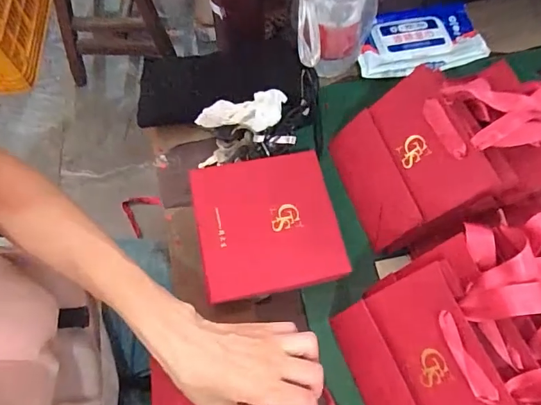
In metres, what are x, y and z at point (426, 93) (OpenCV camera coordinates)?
(0.148, -0.104, 0.402)

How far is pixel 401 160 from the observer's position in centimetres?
42.6

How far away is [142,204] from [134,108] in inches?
10.68

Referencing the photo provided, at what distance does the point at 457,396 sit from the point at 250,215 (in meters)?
0.237

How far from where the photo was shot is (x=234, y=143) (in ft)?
1.621

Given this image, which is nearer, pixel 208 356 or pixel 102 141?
pixel 208 356

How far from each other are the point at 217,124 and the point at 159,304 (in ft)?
0.722

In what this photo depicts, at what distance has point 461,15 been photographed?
0.559m

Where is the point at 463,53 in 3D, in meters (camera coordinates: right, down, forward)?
(0.241, -0.186, 0.528)

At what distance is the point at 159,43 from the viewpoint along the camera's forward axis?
3.313 ft

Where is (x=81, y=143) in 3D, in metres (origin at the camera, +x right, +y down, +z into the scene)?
(-0.473, -0.149, 1.061)

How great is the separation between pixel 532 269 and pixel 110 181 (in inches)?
36.07

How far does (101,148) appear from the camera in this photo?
41.44 inches

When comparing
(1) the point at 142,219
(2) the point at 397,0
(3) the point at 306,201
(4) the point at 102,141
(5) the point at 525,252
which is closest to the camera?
(5) the point at 525,252

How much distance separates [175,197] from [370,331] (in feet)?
0.827

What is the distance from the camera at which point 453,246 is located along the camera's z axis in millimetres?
330

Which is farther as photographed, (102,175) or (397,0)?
(102,175)

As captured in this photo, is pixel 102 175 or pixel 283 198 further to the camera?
pixel 102 175

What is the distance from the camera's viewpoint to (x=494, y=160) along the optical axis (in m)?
0.381

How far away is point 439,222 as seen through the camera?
0.403 metres

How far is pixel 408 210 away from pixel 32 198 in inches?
13.70

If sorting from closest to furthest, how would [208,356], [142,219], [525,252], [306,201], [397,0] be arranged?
[525,252]
[208,356]
[306,201]
[397,0]
[142,219]

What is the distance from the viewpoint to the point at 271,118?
0.481m
